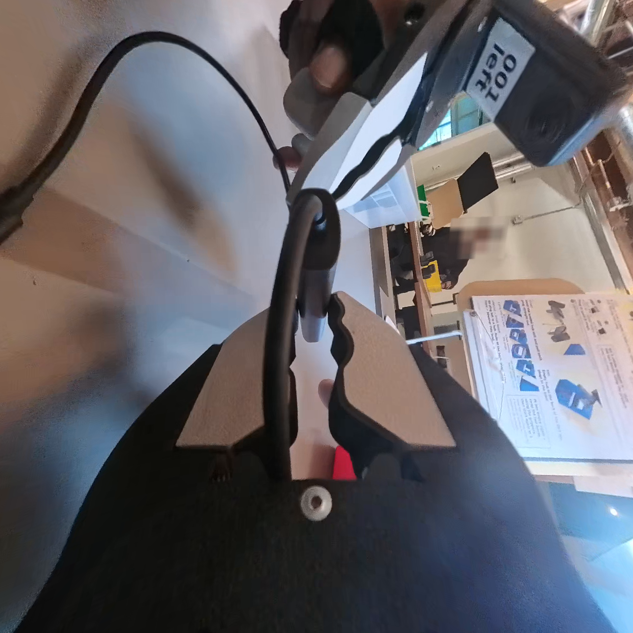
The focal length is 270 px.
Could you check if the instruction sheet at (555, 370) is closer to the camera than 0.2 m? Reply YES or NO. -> NO.
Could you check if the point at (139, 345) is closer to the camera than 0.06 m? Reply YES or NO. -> NO.
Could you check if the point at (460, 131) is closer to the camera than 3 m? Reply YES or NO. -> NO.
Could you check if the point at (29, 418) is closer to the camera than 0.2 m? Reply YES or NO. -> YES.
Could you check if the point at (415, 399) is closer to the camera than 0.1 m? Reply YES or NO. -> YES.
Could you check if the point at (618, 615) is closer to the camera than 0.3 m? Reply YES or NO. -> NO.
